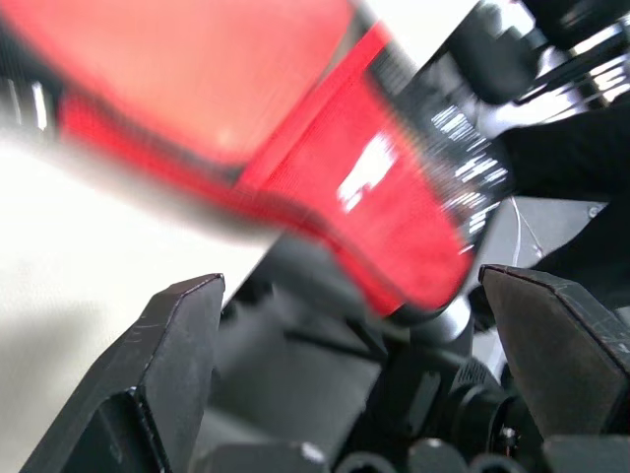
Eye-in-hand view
- The blurred red case at (296, 138) is how far from the camera in mm?
- 166 mm
- I'd like the distance from the camera to the spot at (213, 129). In mm, please.
- 152 mm
- For this photo, is the spot at (400, 265) or the spot at (426, 111) closer to the camera?
- the spot at (400, 265)
- Could you estimate how far the spot at (615, 415) is from the camera in mm?
- 59 mm
- What's the depth of the spot at (144, 146) in this frame in mm?
- 136 mm
